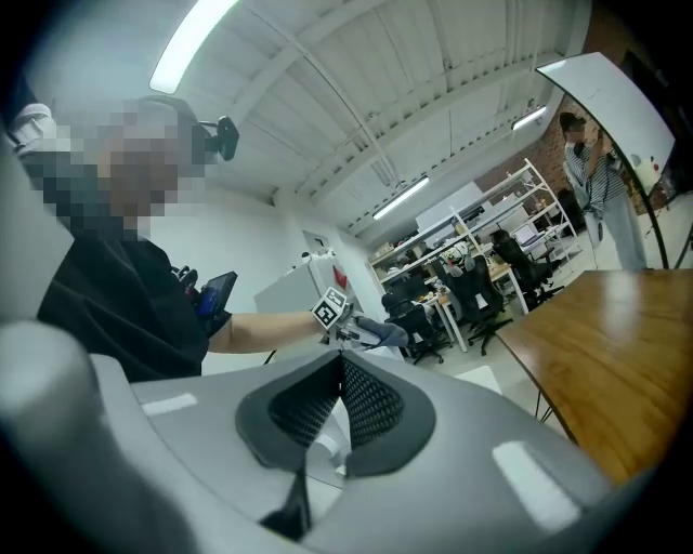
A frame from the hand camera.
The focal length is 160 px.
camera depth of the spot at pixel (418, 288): 257 cm
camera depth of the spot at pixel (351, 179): 205 cm
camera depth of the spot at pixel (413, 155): 222 cm
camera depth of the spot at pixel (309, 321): 42 cm
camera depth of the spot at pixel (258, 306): 102 cm
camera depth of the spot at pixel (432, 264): 236 cm
